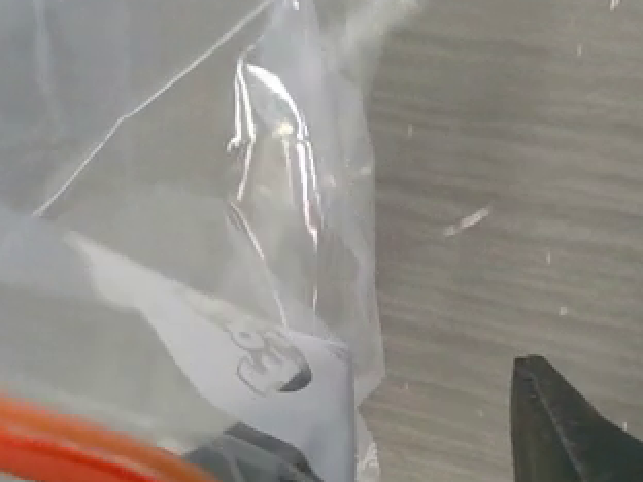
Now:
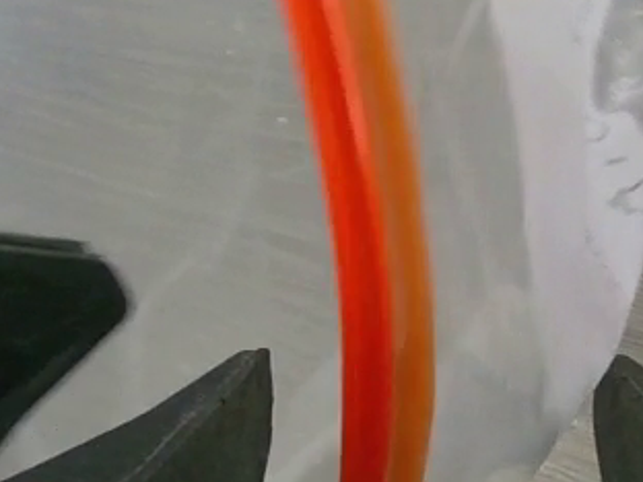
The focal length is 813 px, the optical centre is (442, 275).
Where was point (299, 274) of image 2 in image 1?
out of view
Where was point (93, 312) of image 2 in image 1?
moved
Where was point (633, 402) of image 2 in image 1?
on the gripper
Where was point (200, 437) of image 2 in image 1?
on the gripper
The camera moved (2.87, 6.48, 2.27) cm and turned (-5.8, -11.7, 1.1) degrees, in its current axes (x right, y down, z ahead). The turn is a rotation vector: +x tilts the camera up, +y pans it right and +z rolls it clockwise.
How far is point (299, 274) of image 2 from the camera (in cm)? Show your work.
Match in image 1: out of view, so can't triangulate
Estimated depth ≈ 38.4 cm
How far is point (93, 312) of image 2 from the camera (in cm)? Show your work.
Match in image 1: it moved, so can't triangulate
Estimated depth ≈ 15.1 cm
